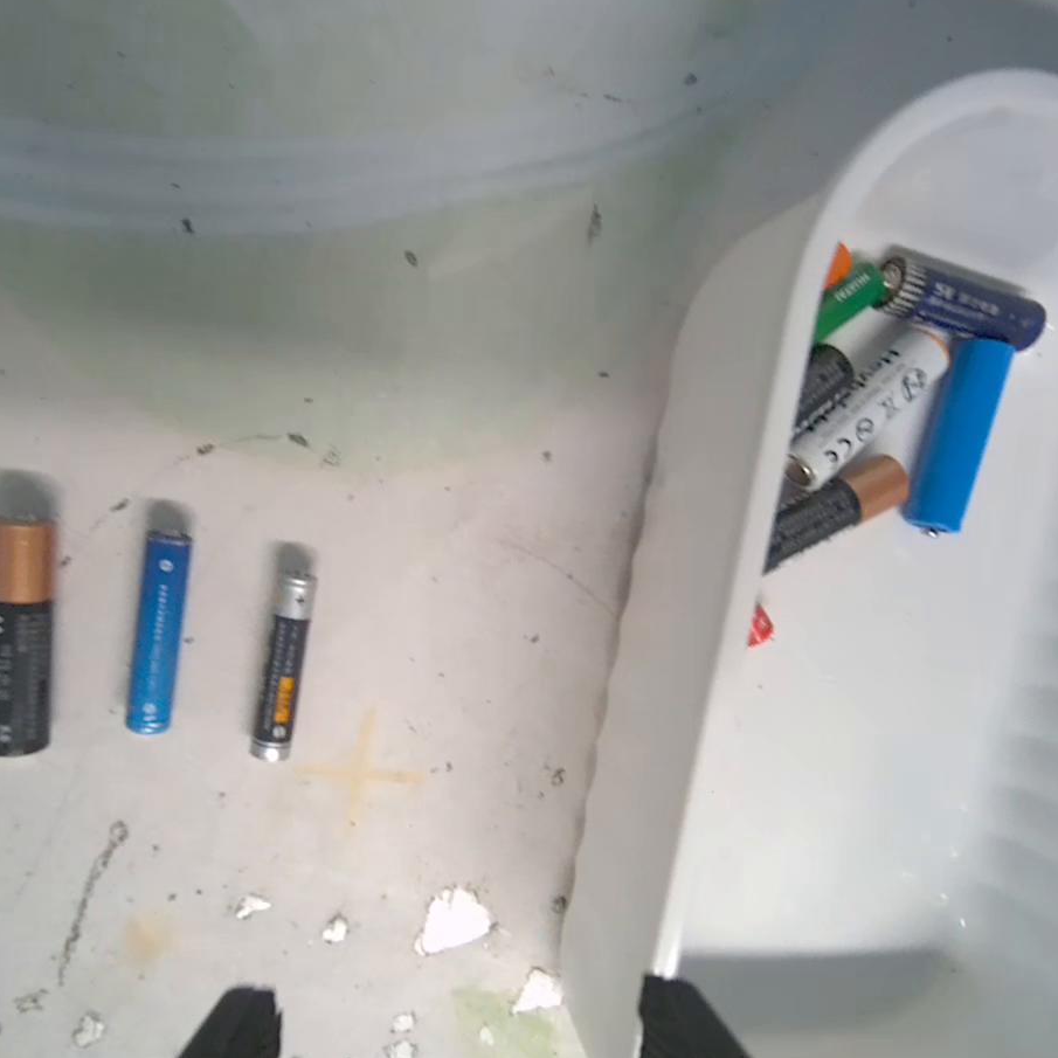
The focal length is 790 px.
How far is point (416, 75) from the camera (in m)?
0.18
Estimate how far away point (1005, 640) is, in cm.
24.0
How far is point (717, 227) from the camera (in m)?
0.20
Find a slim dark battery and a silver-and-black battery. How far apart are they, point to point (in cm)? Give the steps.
Slim dark battery: pixel (18, 541), depth ≈ 16.6 cm
Silver-and-black battery: pixel (290, 604), depth ≈ 18.4 cm
Offset in the image plane ≈ 5.5 cm
Depth offset = 18.4 − 16.6 = 1.8 cm
Distance = √(offset in the image plane² + depth offset²) = √(5.5² + 1.8²) = 5.8 cm
